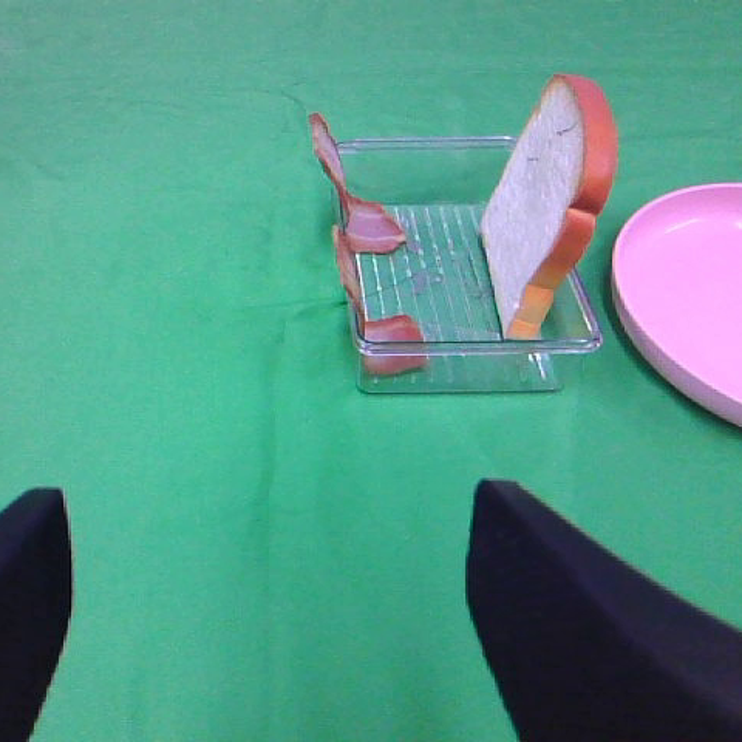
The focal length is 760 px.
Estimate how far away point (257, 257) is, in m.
0.522
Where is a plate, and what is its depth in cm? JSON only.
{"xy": [690, 251], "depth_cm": 51.3}
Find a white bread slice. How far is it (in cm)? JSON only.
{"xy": [555, 184], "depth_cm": 42.0}
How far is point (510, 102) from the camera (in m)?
0.648
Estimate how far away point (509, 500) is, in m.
0.108
